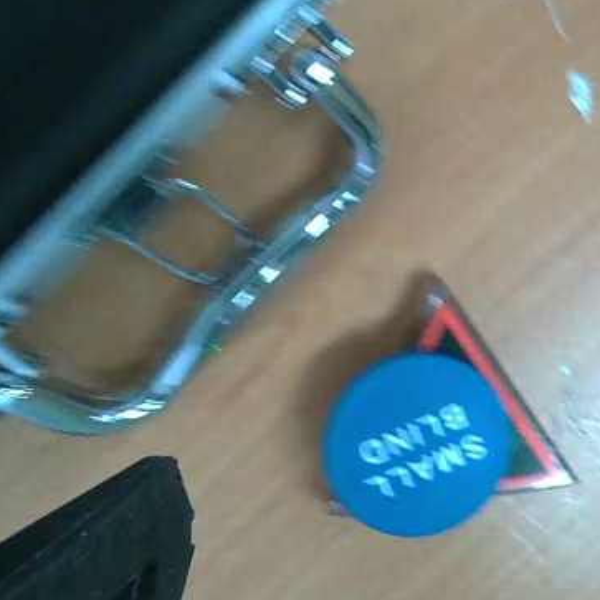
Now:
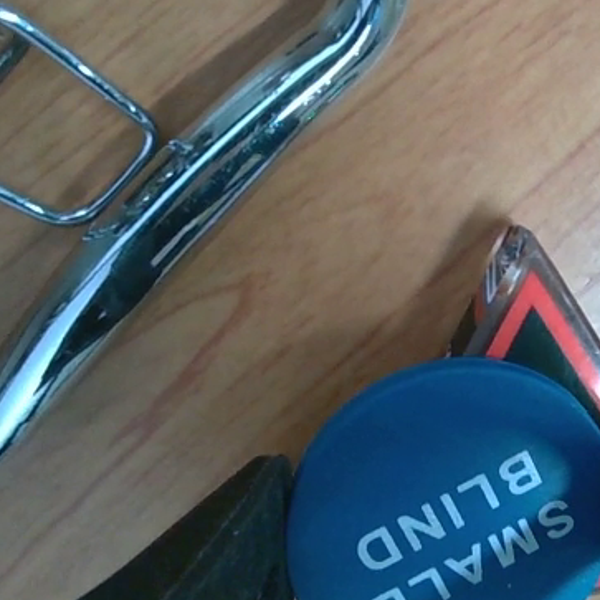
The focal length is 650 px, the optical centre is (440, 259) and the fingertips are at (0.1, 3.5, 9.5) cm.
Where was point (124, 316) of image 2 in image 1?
[228, 334]
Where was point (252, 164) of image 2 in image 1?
[299, 253]
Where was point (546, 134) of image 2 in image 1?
[456, 235]
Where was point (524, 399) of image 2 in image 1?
[452, 374]
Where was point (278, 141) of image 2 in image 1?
[313, 241]
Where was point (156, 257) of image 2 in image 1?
[246, 302]
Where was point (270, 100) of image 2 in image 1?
[310, 220]
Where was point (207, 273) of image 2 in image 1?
[272, 311]
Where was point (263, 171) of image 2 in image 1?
[305, 256]
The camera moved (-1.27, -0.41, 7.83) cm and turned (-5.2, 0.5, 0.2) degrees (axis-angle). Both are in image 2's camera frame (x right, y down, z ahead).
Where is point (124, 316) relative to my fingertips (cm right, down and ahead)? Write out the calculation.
In image 1: (228, 334)
Lens distortion: small
With the camera's turn undone = (228, 334) rotated by (5.2, -0.5, -0.2) degrees = (223, 276)
Parallax in x = 223 - 124 = 99 px
Pixels from centre = 223 - 440 = -217 px
Depth = (focal length * move right - pixels from centre * move ahead) / parallax = (650 * (-1.27) - (-217) * 7.83) / 99 = (-825.5 - (-1699.11)) / 99 = 873.61 / 99 = 8.8 cm
Right of the camera = (x - centre x) * depth / focal length = (124 - 440) * 8.8 / 650 = -4.3 cm
Down from the camera = (y - centre y) * depth / focal length = (316 - 259) * 8.8 / 650 = 0.8 cm
From the fingertips = (right, down, depth) - fingertips = (-4.3, 0.8, 8.8) - (0.1, 3.5, 9.5) = (-4.4, -2.7, -0.7) cm
Between the fingers? no
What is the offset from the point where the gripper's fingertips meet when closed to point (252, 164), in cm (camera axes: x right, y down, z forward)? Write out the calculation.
In image 1: (299, 253)
Lens distortion: small
With the camera's turn undone = (299, 253) rotated by (5.2, -0.5, -0.2) degrees = (292, 194)
Parallax in x = 292 - 252 = 40 px
Pixels from centre = 292 - 440 = -148 px
Depth = (focal length * move right - pixels from centre * move ahead) / parallax = (650 * (-1.27) - (-148) * 7.83) / 40 = (-825.5 - (-1158.84)) / 40 = 333.34 / 40 = 8.3 cm
Right of the camera = (x - centre x) * depth / focal length = (252 - 440) * 8.3 / 650 = -2.4 cm
Down from the camera = (y - centre y) * depth / focal length = (164 - 259) * 8.3 / 650 = -1.2 cm
From the fingertips = (right, down, depth) - fingertips = (-2.4, -1.2, 8.3) - (0.1, 3.5, 9.5) = (-2.5, -4.7, -1.2) cm
Between the fingers? no
